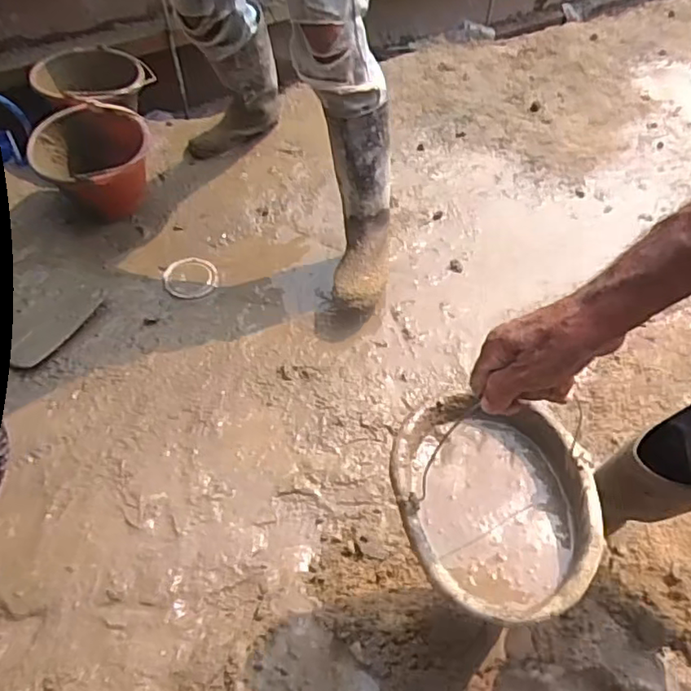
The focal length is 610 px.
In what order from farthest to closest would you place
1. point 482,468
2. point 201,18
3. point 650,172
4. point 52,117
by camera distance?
point 650,172, point 52,117, point 201,18, point 482,468

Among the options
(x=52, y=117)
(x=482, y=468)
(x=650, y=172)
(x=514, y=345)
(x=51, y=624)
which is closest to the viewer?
(x=514, y=345)

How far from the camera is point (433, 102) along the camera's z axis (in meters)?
1.68

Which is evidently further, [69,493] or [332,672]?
[69,493]

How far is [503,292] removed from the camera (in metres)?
1.31

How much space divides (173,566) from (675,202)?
4.578 ft

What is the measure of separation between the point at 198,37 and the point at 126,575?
99.6 cm

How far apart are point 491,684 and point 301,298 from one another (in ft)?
2.64

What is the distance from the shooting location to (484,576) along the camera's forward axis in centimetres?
59.9

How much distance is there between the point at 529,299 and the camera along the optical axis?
1.31 metres

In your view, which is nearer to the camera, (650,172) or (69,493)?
(69,493)

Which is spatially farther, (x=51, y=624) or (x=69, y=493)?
(x=69, y=493)

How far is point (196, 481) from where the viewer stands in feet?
3.34

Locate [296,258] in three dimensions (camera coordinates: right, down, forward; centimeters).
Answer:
(-10.9, -19.1, 134.2)

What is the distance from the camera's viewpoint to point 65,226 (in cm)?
133.9

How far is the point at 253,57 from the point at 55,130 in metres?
0.47

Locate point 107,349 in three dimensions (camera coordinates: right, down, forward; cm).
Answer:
(-45.6, 0.7, 116.7)

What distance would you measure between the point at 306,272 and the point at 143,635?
2.489 ft

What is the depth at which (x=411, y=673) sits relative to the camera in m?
0.71

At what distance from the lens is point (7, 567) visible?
926 millimetres

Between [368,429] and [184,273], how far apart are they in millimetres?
534

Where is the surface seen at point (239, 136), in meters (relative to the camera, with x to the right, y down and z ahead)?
(-0.267, -0.528, 1.538)

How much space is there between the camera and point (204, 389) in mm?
1114
